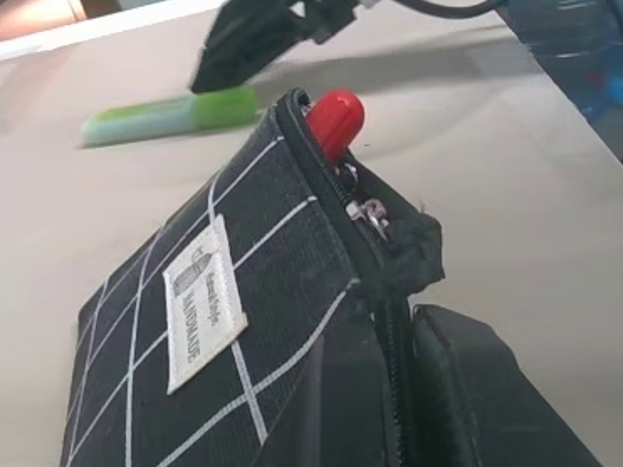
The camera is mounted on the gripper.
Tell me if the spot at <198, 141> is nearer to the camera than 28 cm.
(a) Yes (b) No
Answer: (b)
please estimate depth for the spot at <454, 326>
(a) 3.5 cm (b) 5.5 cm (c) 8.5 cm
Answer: (c)
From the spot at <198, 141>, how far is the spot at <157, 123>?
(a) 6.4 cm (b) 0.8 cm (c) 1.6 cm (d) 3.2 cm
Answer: (d)
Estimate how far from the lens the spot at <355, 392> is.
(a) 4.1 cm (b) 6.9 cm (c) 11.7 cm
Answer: (b)
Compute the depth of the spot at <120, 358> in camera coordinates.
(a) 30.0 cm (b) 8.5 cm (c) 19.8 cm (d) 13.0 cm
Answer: (c)
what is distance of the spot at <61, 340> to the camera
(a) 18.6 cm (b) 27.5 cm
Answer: (b)
